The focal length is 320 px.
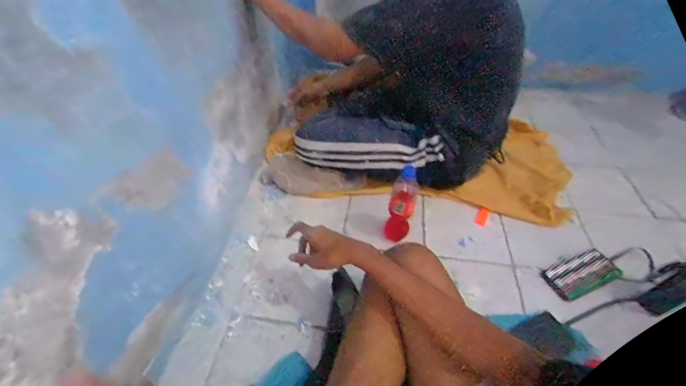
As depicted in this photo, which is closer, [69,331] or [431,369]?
[69,331]

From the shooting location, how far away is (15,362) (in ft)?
1.11

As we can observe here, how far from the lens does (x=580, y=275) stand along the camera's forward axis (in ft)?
2.33

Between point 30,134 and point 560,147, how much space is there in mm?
1256

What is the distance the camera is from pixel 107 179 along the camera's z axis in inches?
17.07

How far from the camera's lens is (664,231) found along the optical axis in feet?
2.67

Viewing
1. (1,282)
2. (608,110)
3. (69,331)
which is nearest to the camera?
(1,282)

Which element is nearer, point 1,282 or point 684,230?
point 1,282

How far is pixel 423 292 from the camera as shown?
51.7cm

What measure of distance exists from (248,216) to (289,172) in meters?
0.16

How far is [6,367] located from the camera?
330 mm

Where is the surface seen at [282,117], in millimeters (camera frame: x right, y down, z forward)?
(-205, -256, 1072)

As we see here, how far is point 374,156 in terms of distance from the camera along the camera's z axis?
2.581 ft

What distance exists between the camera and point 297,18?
843 millimetres

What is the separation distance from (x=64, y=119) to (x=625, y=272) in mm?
1047

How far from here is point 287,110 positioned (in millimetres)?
1052

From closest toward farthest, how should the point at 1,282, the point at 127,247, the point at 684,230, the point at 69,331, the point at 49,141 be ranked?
1. the point at 1,282
2. the point at 49,141
3. the point at 69,331
4. the point at 127,247
5. the point at 684,230

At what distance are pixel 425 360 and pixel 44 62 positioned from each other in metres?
0.62

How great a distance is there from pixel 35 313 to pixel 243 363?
1.118 feet

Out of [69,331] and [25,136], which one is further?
[69,331]

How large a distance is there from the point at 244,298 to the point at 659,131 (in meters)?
1.22

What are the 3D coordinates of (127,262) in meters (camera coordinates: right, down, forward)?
(-0.327, 0.106, 0.479)

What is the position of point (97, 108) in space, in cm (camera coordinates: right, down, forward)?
(-31.8, -11.0, 40.9)
